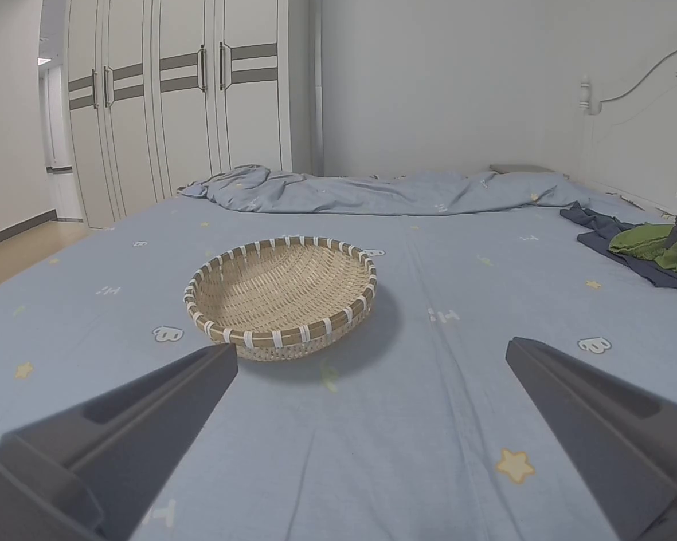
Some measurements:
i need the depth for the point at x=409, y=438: 10.9 inches
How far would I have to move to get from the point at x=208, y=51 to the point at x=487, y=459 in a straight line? 68.2 inches
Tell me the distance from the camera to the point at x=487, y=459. 9.5 inches
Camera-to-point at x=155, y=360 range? 14.5 inches
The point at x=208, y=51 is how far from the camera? 45.3 inches
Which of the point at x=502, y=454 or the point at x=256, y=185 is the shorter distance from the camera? the point at x=502, y=454
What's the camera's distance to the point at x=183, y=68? 47.2 inches
